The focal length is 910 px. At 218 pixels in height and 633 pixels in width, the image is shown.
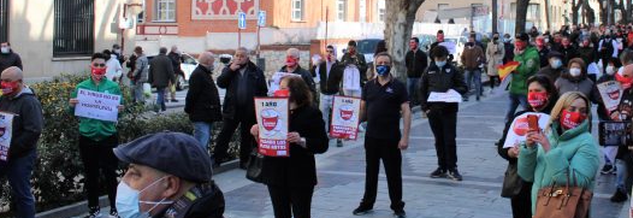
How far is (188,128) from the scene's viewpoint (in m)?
12.2

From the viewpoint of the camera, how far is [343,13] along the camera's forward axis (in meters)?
48.1

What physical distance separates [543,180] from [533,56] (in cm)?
877

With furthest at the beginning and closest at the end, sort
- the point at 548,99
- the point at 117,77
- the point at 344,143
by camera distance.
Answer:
the point at 117,77 > the point at 344,143 > the point at 548,99

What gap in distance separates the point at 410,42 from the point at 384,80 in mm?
11560

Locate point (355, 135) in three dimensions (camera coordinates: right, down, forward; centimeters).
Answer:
(40, 27, 927)

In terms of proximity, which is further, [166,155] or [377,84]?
[377,84]

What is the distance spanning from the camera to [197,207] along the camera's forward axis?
296 centimetres

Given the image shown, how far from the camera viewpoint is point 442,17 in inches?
1719

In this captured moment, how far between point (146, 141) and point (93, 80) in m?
6.29

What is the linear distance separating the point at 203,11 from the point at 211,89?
31097mm

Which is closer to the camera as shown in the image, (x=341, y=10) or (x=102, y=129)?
(x=102, y=129)

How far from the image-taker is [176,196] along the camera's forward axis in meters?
3.09

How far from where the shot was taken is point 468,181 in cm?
1170

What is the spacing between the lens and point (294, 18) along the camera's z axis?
43012 mm

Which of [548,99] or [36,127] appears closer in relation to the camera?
[548,99]

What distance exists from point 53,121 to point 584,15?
59501 millimetres

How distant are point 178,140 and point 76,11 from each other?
22.8 meters

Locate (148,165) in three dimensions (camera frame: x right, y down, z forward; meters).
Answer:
(-0.56, 0.19, 3.06)

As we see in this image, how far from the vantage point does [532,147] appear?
19.0 ft

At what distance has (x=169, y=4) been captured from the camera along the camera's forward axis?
44882 mm

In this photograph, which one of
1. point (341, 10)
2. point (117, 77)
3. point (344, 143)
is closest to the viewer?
point (344, 143)

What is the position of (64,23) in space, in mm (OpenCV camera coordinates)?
(-6778, -2297, 24501)
